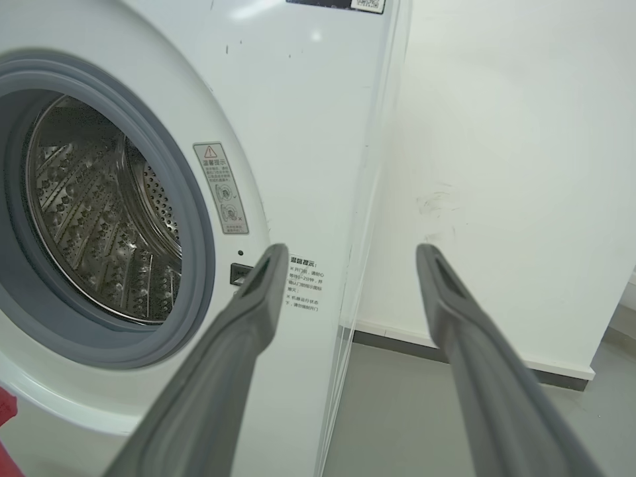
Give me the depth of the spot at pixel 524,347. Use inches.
Approximately 35 in.
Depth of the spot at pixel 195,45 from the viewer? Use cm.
24 cm from the camera.
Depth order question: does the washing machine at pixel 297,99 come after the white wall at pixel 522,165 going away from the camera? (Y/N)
N
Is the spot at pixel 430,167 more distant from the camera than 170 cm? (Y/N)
N
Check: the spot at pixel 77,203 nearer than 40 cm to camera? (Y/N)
N
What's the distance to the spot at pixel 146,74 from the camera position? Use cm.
Estimated at 28 cm.
